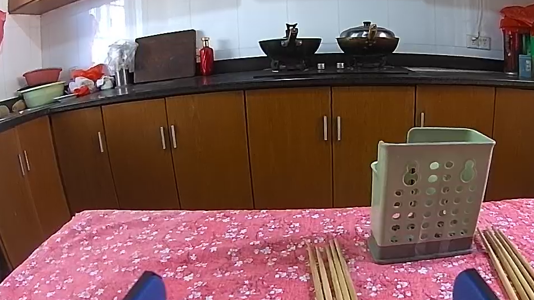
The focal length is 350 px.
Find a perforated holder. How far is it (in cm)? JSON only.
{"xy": [427, 193], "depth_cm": 36.0}
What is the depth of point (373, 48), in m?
1.595
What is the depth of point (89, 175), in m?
1.613
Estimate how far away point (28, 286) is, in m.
0.308
